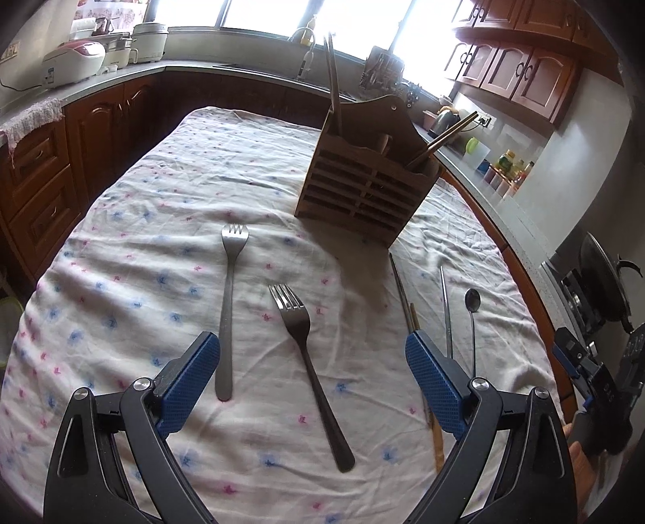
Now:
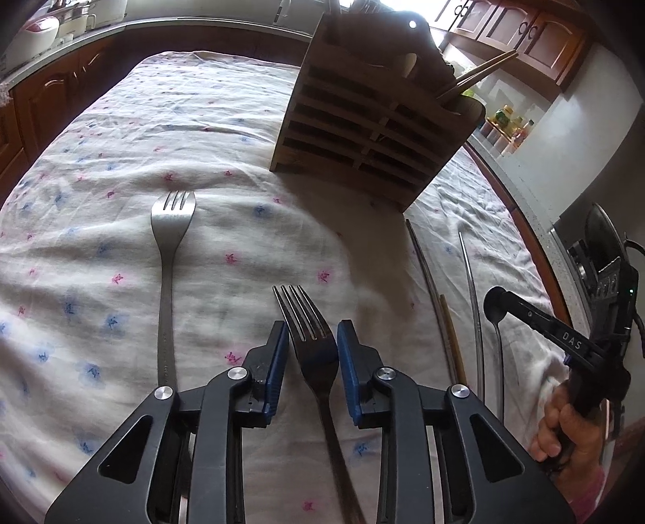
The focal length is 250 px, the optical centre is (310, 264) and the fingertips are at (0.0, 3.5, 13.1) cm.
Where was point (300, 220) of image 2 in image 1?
[312, 248]
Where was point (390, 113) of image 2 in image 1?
[372, 178]
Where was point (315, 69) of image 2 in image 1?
[323, 151]
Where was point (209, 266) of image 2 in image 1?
[255, 268]
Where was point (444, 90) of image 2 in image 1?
[417, 156]
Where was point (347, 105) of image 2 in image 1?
[344, 174]
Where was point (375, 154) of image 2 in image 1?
[364, 206]
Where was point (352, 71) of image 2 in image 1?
[346, 152]
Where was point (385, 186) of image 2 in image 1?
[372, 228]
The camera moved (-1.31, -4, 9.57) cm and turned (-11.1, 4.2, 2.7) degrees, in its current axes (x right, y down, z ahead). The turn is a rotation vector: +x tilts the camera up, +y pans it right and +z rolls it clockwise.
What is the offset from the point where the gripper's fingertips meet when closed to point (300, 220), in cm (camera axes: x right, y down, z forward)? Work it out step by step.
Match in image 1: (312, 248)
Lens distortion: small
Without the rotation = (312, 248) rotated by (11.1, -4.2, -2.7) degrees = (291, 198)
Disparity in y = 198 - 220 = -22 px
Pixels from centre = 198 - 264 = -66 px
Depth = (focal length * move down - pixels from centre * move ahead) / disparity = (250 * (-4) - (-66) * 9.57) / (-22) = (-1000 - (-631.62)) / (-22) = -368.38 / (-22) = 16.7 cm
Right of the camera = (x - centre x) * depth / focal length = (300 - 310) * 16.7 / 250 = -0.7 cm
Down from the camera = (y - centre y) * depth / focal length = (220 - 264) * 16.7 / 250 = -2.9 cm
Offset = (right, down, depth) - fingertips = (-0.7, -2.9, 16.7) - (0.0, 3.5, 13.1) = (-0.7, -6.4, 3.6) cm
Is that point where the fingertips would close? no
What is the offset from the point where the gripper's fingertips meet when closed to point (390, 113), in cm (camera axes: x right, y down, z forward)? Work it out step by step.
Match in image 1: (372, 178)
Lens distortion: too large to triangulate
Depth by eye: about 15.3 cm
Right of the camera: about 5.9 cm
Down from the camera: about -11.2 cm
Offset = (right, down, depth) - fingertips = (5.9, -11.2, 15.3) - (0.0, 3.5, 13.1) = (5.9, -14.7, 2.2) cm
Is that point where the fingertips would close? no
